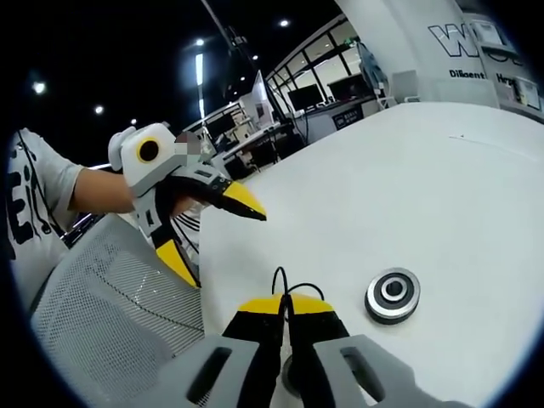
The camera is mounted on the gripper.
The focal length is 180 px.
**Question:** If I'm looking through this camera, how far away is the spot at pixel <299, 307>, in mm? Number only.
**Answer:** 86

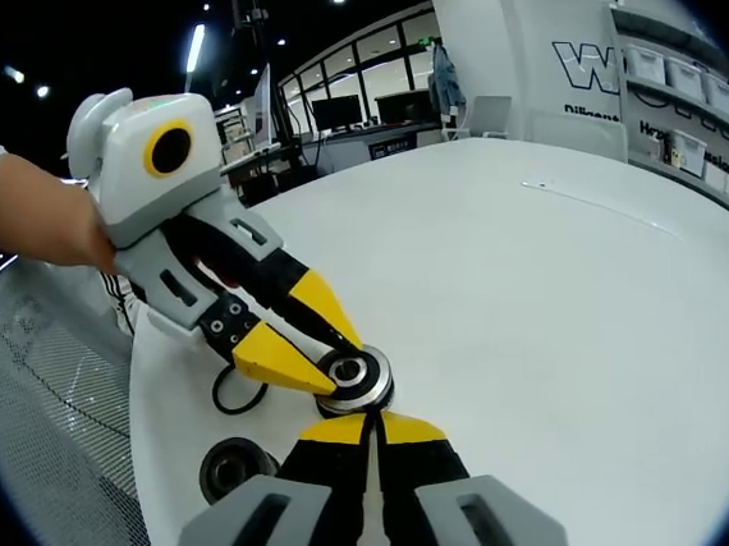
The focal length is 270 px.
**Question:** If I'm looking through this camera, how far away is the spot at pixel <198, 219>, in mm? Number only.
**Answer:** 120

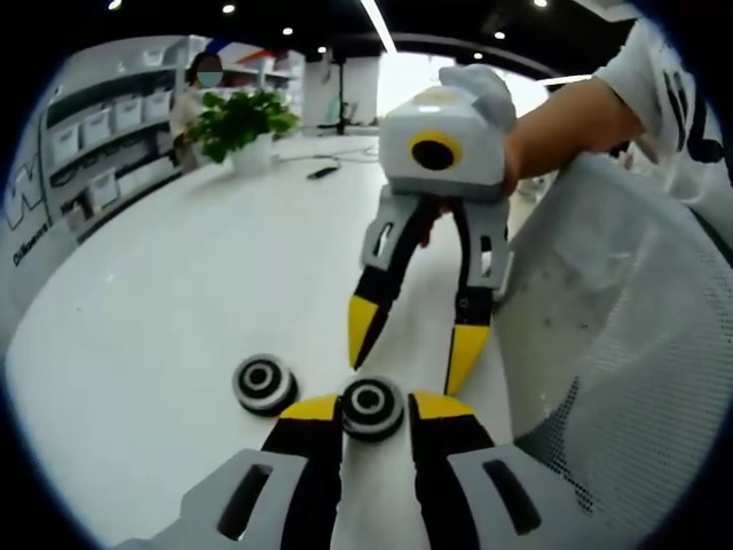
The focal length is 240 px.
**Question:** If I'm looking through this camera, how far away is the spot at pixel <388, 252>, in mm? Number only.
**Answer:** 162

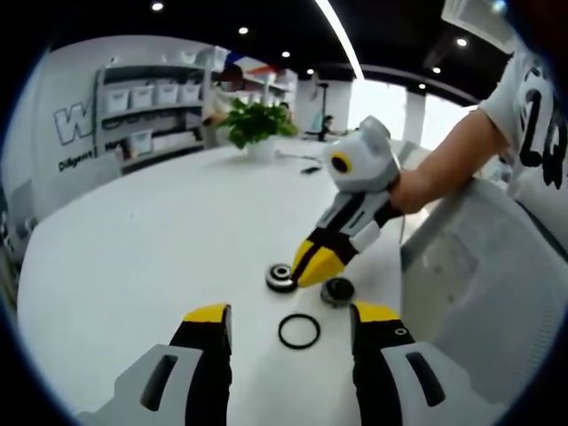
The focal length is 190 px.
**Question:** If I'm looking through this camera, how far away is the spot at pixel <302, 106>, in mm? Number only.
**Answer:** 4385

